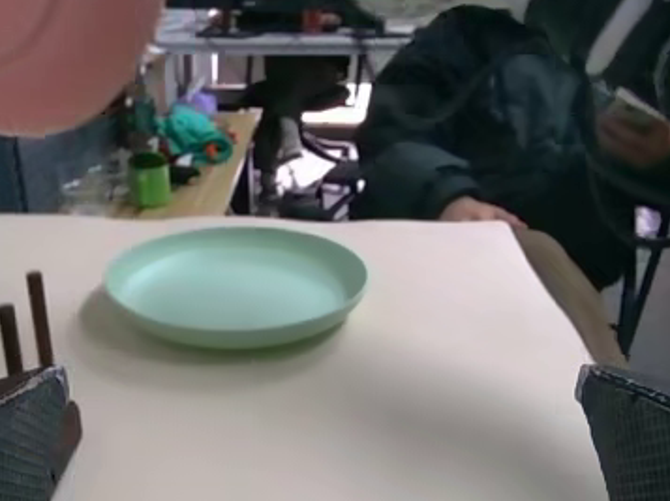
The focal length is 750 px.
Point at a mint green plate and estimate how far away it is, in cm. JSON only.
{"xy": [214, 288], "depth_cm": 57.4}
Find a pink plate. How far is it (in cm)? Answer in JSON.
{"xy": [23, 25], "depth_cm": 30.0}
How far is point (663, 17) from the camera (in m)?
0.313
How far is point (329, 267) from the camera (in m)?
0.589
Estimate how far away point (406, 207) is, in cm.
93.5
